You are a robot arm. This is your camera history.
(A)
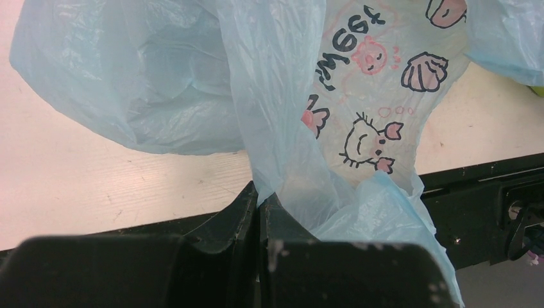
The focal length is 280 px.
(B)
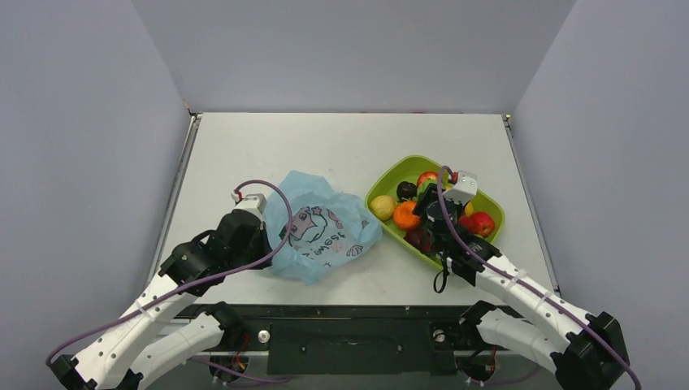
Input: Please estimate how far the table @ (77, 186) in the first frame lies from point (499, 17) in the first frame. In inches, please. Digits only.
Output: 15.0
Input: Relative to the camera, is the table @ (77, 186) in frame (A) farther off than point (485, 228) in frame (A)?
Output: nope
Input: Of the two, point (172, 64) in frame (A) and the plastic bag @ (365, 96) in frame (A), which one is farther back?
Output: plastic bag @ (365, 96) in frame (A)
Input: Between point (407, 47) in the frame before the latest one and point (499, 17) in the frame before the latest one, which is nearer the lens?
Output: point (499, 17) in the frame before the latest one
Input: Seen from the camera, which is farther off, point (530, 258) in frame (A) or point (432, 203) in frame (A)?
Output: point (530, 258) in frame (A)
